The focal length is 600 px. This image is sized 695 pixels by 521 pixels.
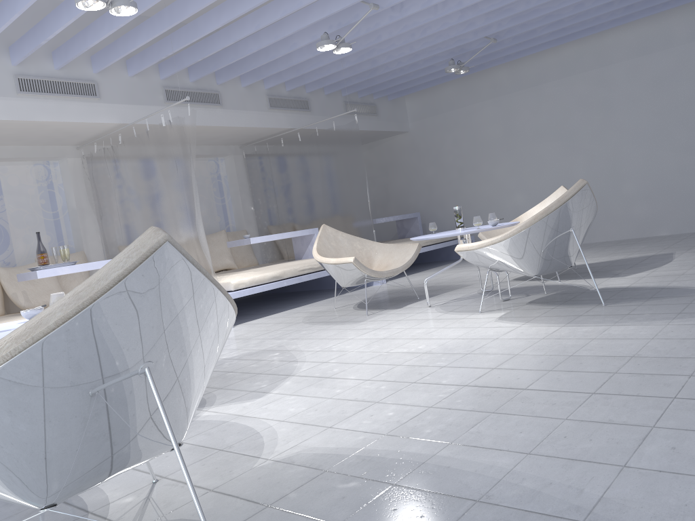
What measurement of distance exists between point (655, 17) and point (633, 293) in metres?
4.69

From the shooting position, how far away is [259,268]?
6.44m

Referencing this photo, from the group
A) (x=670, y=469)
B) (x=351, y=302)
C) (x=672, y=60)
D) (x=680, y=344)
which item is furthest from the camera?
(x=672, y=60)

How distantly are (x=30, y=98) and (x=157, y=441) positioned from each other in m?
4.60

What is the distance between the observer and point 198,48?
557 cm

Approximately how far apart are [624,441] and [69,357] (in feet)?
4.61

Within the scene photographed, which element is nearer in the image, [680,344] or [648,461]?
[648,461]

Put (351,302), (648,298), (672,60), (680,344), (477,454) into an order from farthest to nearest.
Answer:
(672,60), (351,302), (648,298), (680,344), (477,454)

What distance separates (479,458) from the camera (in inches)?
66.0

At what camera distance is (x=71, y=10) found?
4.23 m

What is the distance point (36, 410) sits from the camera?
1146mm

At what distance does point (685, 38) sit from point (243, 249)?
5727mm

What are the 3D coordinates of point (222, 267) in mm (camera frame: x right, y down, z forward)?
(-1529, 87, 7350)

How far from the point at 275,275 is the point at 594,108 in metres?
4.68

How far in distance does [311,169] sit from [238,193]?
1.25m

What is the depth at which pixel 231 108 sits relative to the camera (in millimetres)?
6673

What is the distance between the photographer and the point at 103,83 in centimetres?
556

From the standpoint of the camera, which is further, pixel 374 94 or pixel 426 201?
pixel 426 201

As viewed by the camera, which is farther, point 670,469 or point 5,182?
point 5,182

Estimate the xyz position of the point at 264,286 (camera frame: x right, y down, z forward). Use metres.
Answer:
(-0.75, 0.24, 5.46)

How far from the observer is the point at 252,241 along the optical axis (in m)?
6.45

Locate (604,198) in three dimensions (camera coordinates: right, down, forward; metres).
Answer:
(3.23, -0.78, 7.57)

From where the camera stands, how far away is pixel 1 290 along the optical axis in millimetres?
5584
